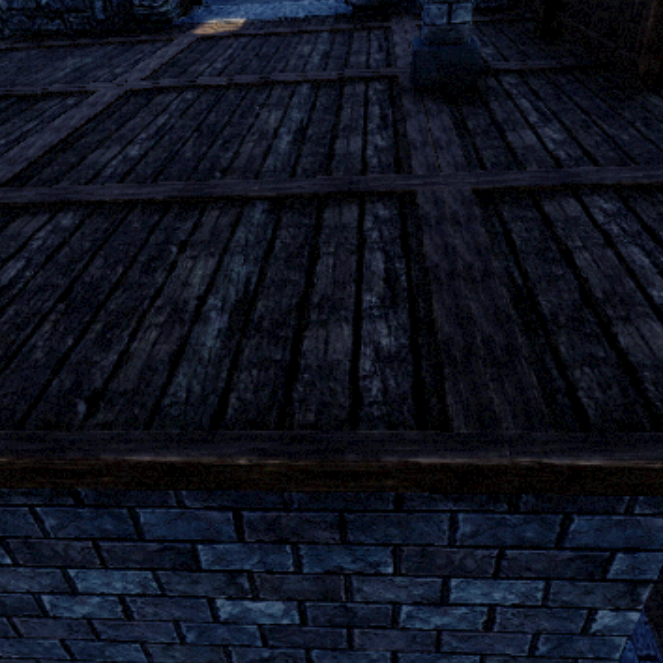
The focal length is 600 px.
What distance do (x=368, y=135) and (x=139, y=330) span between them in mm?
2667

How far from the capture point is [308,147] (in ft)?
14.2

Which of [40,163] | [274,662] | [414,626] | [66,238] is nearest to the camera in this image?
[414,626]

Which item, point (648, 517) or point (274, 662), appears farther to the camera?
point (274, 662)

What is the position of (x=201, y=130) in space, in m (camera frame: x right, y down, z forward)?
(-1.05, -1.61, 4.82)

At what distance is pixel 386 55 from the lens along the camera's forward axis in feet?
22.5

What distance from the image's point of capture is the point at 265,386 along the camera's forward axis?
213 centimetres

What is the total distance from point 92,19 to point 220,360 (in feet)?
31.7

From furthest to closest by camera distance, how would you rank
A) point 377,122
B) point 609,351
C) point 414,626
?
point 377,122, point 414,626, point 609,351

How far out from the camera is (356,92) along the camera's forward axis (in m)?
5.52

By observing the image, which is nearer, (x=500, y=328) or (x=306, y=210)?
(x=500, y=328)

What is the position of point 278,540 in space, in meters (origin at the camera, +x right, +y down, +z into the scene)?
(-0.19, 0.76, 2.16)

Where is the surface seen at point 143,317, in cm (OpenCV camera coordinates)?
(-81, -6, 258)

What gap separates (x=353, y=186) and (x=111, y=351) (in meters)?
1.82

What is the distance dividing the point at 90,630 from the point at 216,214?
2.18m

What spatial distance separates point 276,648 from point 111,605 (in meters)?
0.74

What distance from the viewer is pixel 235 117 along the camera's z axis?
5.08m

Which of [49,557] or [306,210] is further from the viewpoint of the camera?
[306,210]

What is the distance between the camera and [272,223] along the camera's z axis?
10.7 feet

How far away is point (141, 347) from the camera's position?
7.80 feet

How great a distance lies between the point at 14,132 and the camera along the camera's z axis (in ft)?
16.7

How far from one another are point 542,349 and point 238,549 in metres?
1.35

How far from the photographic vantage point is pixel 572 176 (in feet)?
11.5
